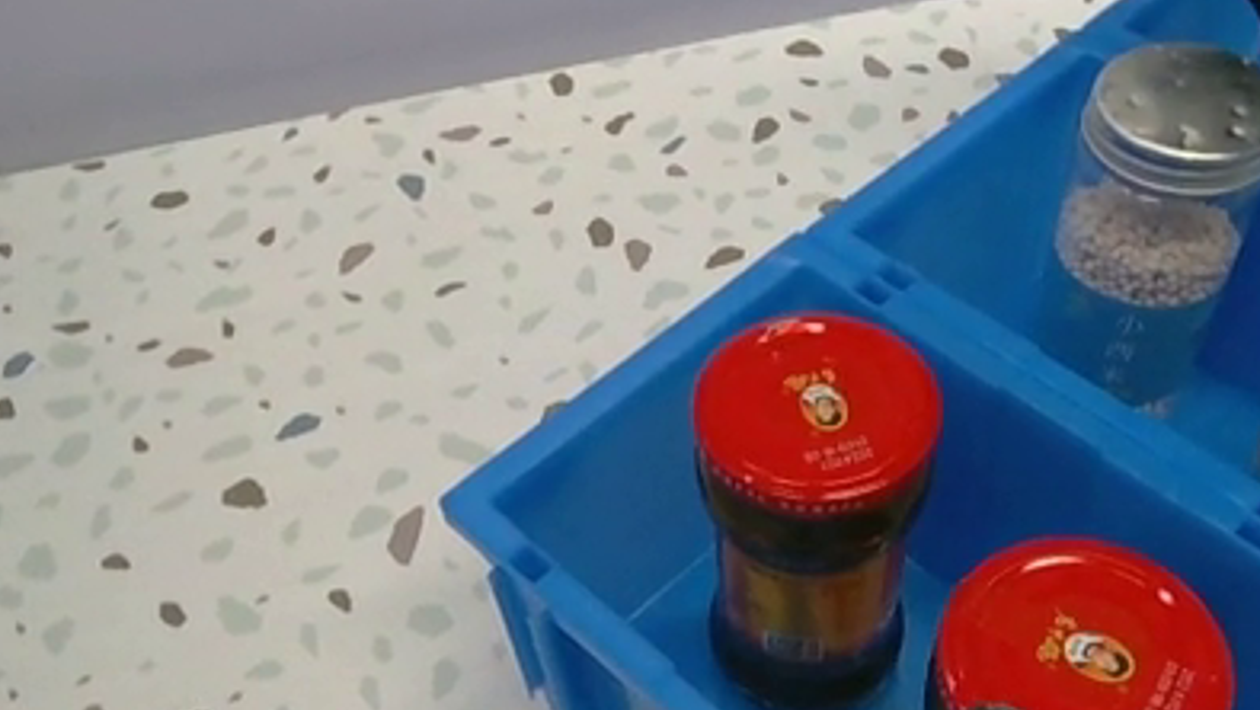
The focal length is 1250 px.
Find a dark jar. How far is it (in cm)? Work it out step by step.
Position in the image: (817, 404)
Edge pixels: (711, 513), (916, 513)
Size in the image = 916 - 711 = 205 px
Physical size ≈ 5.5 cm
Depth = focal length · physical size / size in the image = 1250 · 5.5 / 205 = 33.5 cm
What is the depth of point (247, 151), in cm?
63.8
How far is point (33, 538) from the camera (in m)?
0.50
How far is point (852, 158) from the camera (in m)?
0.60
